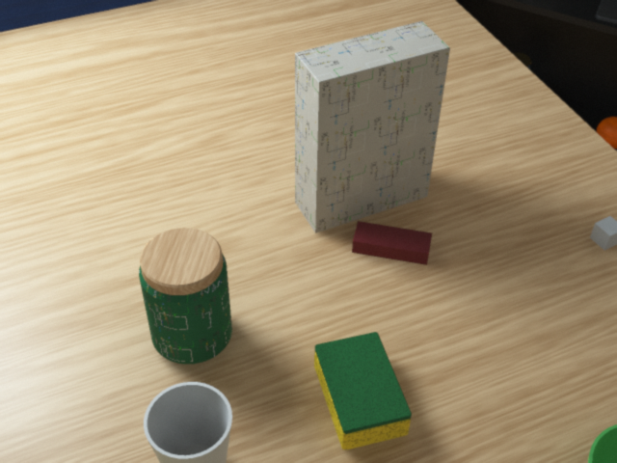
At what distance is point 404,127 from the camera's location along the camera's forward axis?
37.82 inches

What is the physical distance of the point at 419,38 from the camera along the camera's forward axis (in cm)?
91.9

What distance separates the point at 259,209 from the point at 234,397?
0.278 m

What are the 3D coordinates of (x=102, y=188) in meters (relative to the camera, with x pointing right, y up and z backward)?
(-0.265, 0.055, -1.070)

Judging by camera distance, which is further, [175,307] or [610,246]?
[610,246]

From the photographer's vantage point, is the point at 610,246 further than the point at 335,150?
Yes

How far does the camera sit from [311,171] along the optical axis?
961mm

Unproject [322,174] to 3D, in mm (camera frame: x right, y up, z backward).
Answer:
(16, 66, -953)

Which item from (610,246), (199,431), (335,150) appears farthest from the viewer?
(610,246)

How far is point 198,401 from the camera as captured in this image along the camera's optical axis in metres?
0.771

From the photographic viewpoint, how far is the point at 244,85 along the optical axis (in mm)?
1232

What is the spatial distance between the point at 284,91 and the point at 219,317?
1.577 feet

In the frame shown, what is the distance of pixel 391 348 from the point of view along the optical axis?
0.897 metres

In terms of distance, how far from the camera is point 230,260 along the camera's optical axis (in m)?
0.985

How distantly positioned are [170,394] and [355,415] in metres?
0.177

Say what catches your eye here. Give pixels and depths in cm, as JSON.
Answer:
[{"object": "block", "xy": [604, 232], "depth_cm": 99.1}, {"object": "cup", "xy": [189, 424], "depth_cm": 79.1}]

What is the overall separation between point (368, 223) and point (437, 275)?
0.339 ft

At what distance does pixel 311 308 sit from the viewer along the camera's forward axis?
935 millimetres
